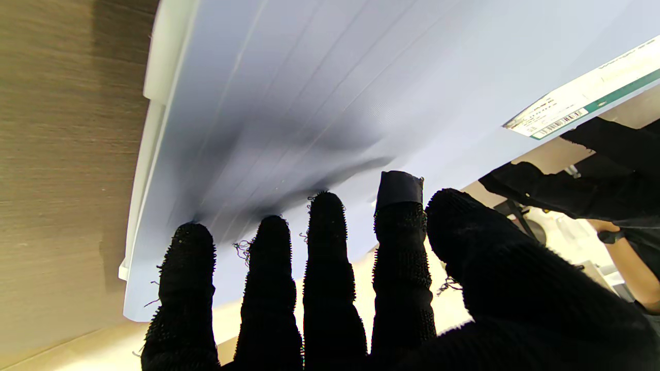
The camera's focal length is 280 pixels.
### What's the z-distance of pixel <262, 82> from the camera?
Around 0.079 m

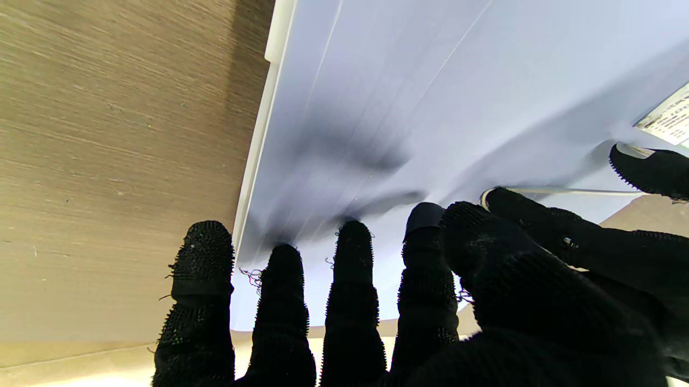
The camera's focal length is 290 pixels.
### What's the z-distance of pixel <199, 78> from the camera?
Around 0.104 m

